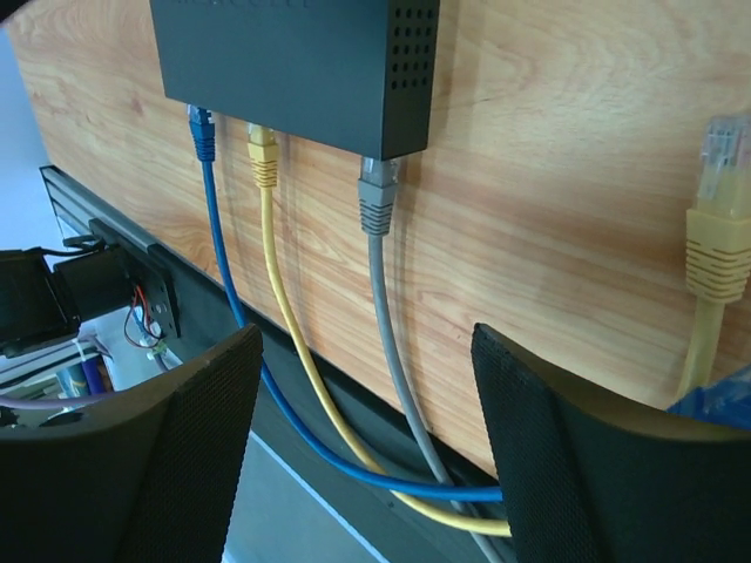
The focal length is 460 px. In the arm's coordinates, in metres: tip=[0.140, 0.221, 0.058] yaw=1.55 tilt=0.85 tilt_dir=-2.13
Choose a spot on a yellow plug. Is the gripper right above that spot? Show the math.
Yellow plug: at (718, 222)
Where the gripper would land: (457, 289)
Error right in the image ≈ 0.076 m
Error up in the image ≈ 0.050 m
Image right, in the arm's axes = (cos(yaw), sin(yaw)) = (cos(1.55), sin(1.55)) = (0.021, 1.000)
Image up, in the arm's axes = (-sin(yaw), cos(yaw)) = (-1.000, 0.021)
Move = error right * image right + error up * image up = 0.076 * (0.021, 1.000) + 0.050 * (-1.000, 0.021) = (-0.048, 0.077) m
New position = tip + move = (0.140, 0.221) + (-0.048, 0.077) = (0.092, 0.298) m
Distance to move = sqrt((-0.048)^2 + 0.077^2) = 0.091 m
Lined up (within 0.02 m)? 0.091 >= 0.02, so no
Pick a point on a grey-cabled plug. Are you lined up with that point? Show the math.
Grey-cabled plug: at (379, 175)
Where the gripper would land: (457, 289)
Error right in the image ≈ -0.026 m
Error up in the image ≈ 0.043 m
Image right, in the arm's axes = (cos(yaw), sin(yaw)) = (cos(1.55), sin(1.55)) = (0.021, 1.000)
Image up, in the arm's axes = (-sin(yaw), cos(yaw)) = (-1.000, 0.021)
Move = error right * image right + error up * image up = -0.026 * (0.021, 1.000) + 0.043 * (-1.000, 0.021) = (-0.044, -0.025) m
New position = tip + move = (0.140, 0.221) + (-0.044, -0.025) = (0.096, 0.196) m
Distance to move = sqrt((-0.044)^2 + (-0.025)^2) = 0.051 m
Lined up (within 0.02 m)? 0.051 >= 0.02, so no
